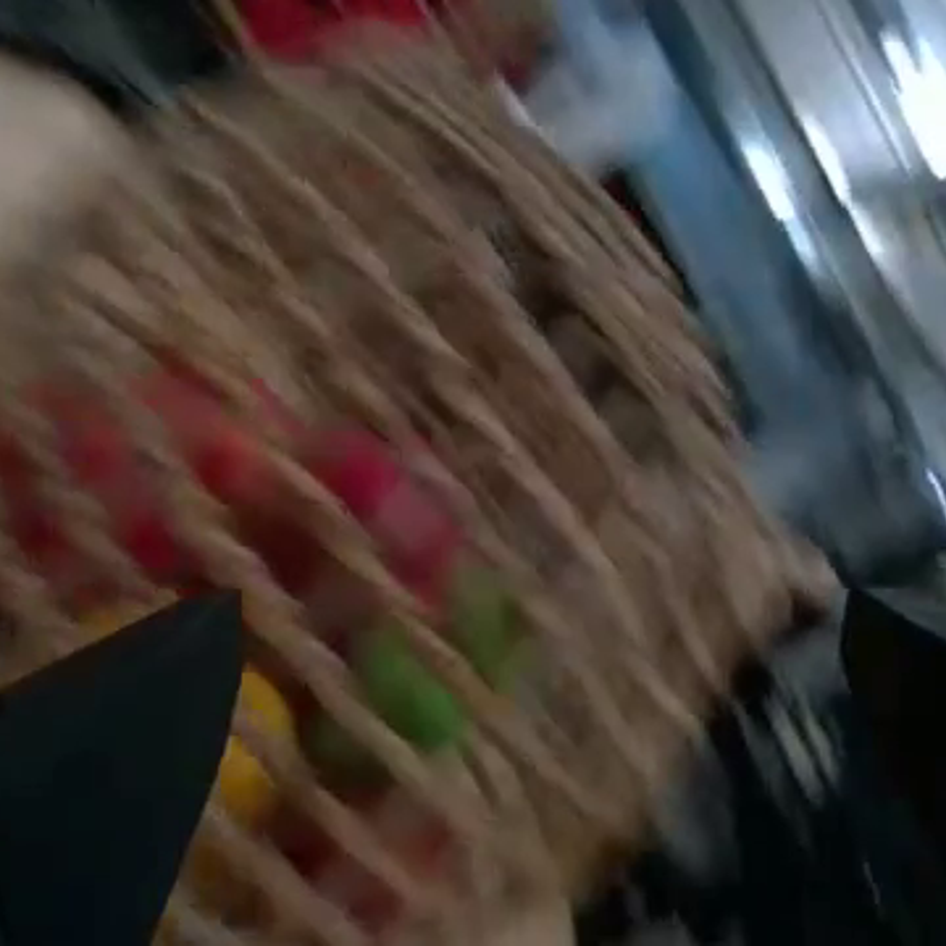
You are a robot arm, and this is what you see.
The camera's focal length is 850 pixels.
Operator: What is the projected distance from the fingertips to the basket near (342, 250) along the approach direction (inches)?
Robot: That'd be 5.2 inches.
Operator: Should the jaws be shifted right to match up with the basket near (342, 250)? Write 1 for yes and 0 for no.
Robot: 0
